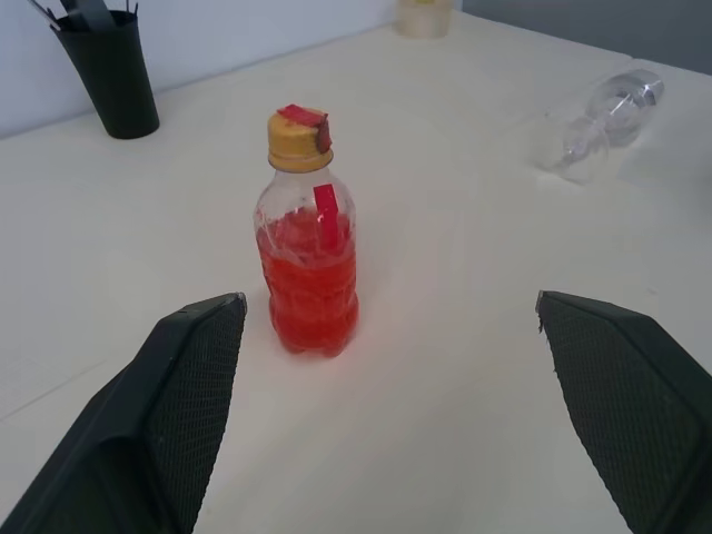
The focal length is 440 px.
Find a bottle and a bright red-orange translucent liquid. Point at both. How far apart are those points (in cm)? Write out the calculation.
Bottle: pixel (305, 211), depth: about 21.9 cm
Bright red-orange translucent liquid: pixel (309, 278), depth: about 24.1 cm
Gap across the image: about 3.4 cm
Depth gap = 24.1 - 21.9 = 2.2 cm
Straight-line distance = sqrt(gap across the image^2 + depth gap^2) = sqrt(3.4^2 + 2.2^2) = 4.0 cm
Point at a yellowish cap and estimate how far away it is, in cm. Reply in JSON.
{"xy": [295, 152], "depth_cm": 19.5}
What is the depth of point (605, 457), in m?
0.077
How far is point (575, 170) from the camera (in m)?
0.458
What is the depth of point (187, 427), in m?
0.068
